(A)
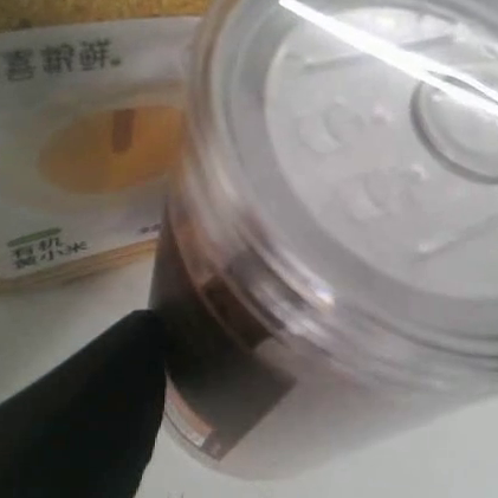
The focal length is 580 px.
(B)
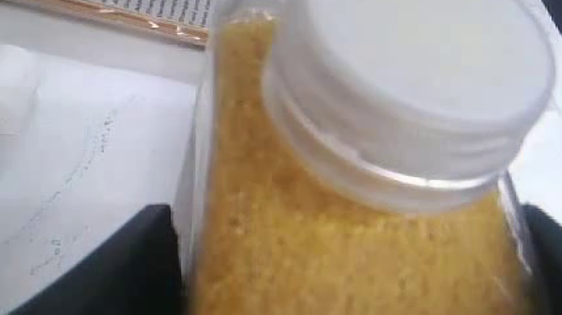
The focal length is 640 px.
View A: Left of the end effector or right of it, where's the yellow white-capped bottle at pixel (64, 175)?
left

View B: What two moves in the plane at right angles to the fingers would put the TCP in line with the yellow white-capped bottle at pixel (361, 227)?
right 2 millimetres, up 21 millimetres

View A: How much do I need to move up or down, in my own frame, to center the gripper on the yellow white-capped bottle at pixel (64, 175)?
up 29 millimetres

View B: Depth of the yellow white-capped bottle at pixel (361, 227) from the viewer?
about 90 millimetres

